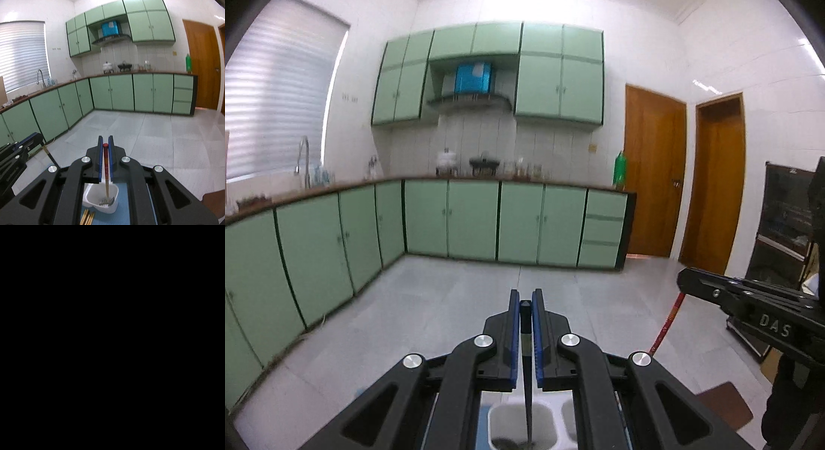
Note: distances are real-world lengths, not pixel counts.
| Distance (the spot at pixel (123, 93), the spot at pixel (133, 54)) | 3 feet |
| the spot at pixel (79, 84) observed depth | 6 feet |
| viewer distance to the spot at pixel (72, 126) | 6 feet |
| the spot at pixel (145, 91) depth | 6 feet |
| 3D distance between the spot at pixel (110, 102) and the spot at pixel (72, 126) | 3 feet |
